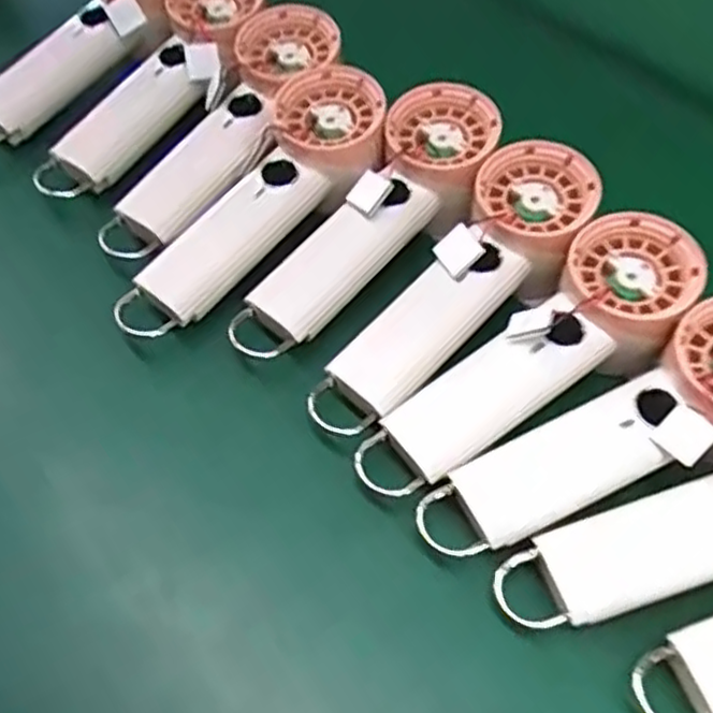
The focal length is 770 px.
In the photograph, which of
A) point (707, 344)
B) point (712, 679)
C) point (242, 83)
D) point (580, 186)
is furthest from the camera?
point (242, 83)

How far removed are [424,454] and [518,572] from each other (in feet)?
0.218

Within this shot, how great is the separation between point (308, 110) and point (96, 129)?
0.450 feet

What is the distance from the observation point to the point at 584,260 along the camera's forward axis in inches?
15.36

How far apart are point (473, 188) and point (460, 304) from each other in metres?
0.067

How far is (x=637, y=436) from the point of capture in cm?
34.9

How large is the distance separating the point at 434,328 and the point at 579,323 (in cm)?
7.1

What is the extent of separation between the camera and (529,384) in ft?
1.218

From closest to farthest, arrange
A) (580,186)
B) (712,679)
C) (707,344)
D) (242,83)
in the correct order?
(712,679) < (707,344) < (580,186) < (242,83)

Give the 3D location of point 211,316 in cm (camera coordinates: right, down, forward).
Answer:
(-7.8, -2.2, 40.9)

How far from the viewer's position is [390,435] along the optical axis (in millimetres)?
369

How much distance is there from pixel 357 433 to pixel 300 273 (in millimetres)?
97

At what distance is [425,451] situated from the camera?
361 millimetres

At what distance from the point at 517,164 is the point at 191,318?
7.65 inches

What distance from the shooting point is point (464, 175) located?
0.426 meters

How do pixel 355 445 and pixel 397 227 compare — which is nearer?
pixel 355 445

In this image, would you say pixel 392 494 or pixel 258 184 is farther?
pixel 258 184

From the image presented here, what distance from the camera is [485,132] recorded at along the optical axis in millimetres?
439

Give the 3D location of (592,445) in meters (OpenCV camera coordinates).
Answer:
(0.108, 0.041, 0.354)

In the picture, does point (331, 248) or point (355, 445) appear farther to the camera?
point (331, 248)

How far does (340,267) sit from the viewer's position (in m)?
0.412

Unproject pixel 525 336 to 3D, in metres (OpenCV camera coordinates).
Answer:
(0.082, -0.010, 0.375)

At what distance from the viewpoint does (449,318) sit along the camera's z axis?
394mm
